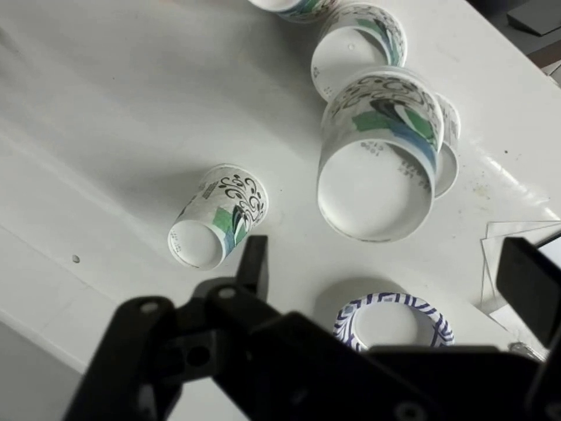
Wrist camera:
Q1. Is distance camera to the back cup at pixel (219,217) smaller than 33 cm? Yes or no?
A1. No.

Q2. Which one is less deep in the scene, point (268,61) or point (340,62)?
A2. Point (340,62).

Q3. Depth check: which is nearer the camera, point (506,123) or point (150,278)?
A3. Point (506,123).

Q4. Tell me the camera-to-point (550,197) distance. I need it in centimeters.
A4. About 43.7 cm.

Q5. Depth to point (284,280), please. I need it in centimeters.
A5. About 56.3 cm.

